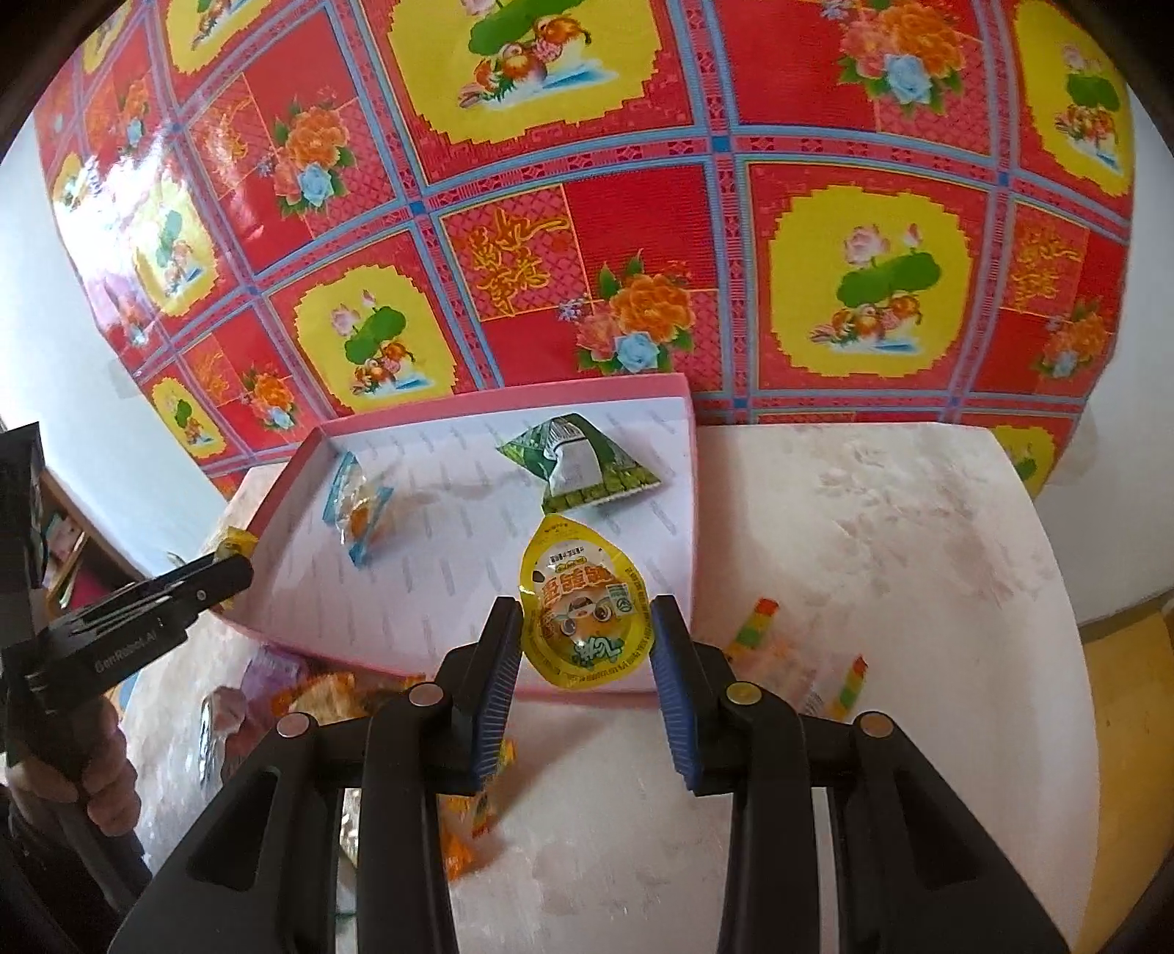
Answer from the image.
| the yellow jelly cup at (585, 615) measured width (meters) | 0.033 |
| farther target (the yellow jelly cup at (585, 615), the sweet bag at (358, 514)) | sweet bag |
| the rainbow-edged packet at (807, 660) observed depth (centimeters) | 13.6 |
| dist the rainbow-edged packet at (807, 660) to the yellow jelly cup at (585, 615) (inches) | 3.3 |
